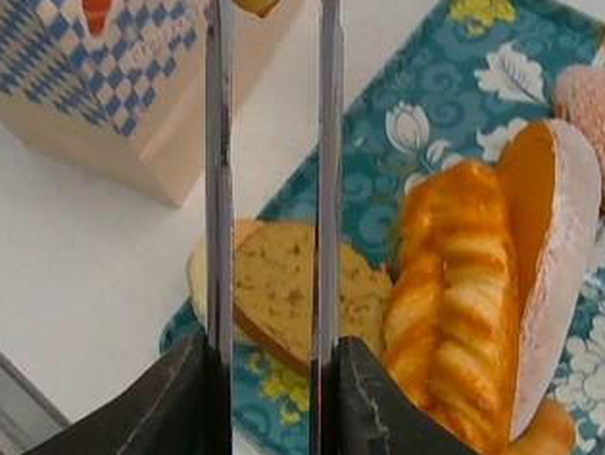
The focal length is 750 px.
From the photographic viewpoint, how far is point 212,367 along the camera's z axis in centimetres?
13.1

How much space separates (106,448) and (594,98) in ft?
1.474

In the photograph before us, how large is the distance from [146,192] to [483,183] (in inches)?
9.77

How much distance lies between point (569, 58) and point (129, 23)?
31.3 cm

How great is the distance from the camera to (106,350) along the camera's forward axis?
20.31 inches

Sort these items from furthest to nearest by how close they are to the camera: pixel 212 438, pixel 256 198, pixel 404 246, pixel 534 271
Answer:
pixel 256 198 → pixel 404 246 → pixel 534 271 → pixel 212 438

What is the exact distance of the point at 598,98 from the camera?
0.471 m

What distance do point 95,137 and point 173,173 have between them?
61mm

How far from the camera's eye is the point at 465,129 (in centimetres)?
53.5

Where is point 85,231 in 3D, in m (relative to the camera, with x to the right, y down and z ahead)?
(-0.161, 0.003, 0.558)

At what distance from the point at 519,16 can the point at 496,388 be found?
321mm

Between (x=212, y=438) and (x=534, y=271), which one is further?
(x=534, y=271)

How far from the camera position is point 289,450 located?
46.2 cm

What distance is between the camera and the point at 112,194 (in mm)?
568

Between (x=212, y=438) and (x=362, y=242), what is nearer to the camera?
(x=212, y=438)

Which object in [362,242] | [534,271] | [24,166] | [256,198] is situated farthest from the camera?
[24,166]

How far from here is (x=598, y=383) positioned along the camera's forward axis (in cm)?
44.7

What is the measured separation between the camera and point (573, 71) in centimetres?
50.0

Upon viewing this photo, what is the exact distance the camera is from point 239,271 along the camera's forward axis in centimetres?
42.9

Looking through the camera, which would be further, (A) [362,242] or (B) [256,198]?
(B) [256,198]

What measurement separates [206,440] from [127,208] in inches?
17.74

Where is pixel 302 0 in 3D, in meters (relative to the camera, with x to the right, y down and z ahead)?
(0.000, -0.180, 0.608)

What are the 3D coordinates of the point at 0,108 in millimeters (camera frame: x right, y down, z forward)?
(-211, -83, 531)
